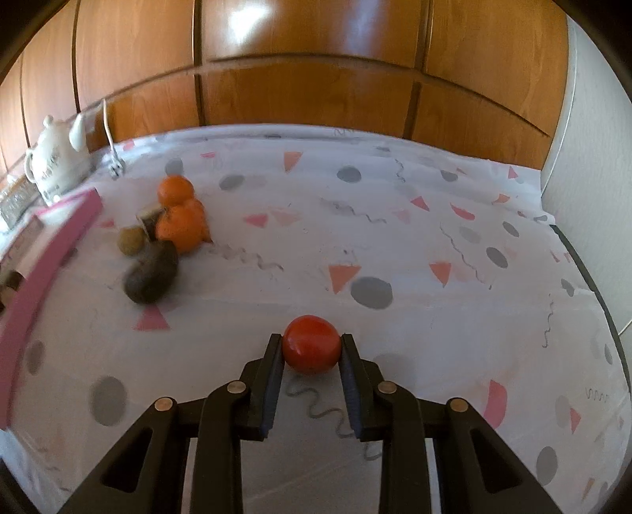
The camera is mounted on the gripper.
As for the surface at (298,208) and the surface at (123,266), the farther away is the surface at (298,208).
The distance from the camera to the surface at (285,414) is 4.1 inches.
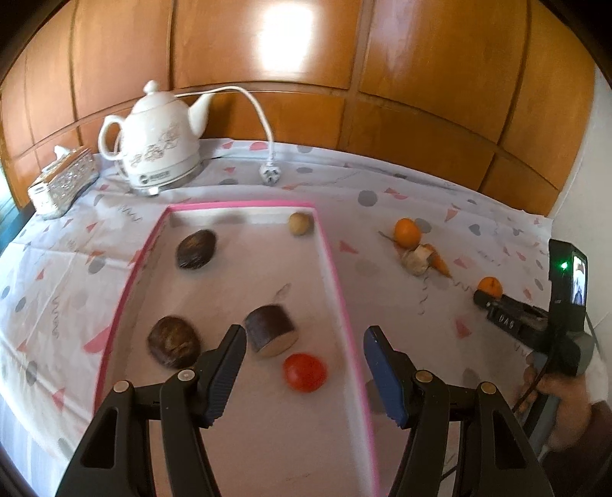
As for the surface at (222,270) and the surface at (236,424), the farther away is the surface at (222,270).
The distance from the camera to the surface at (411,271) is 10.1 inches.
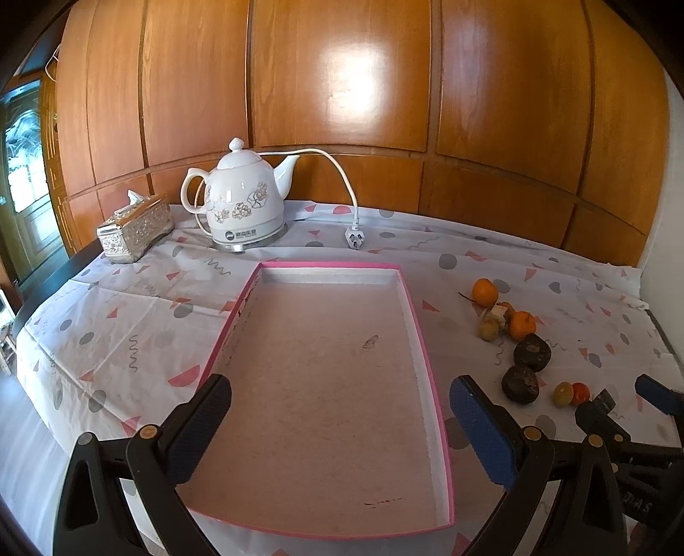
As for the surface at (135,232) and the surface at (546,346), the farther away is the surface at (135,232).
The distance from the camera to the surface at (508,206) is 17.9 inches.
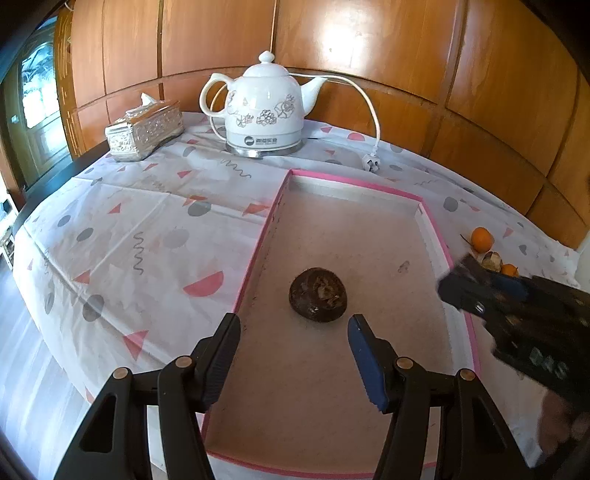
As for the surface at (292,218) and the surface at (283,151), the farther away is the surface at (283,151).
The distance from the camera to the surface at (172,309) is 6.5 inches.
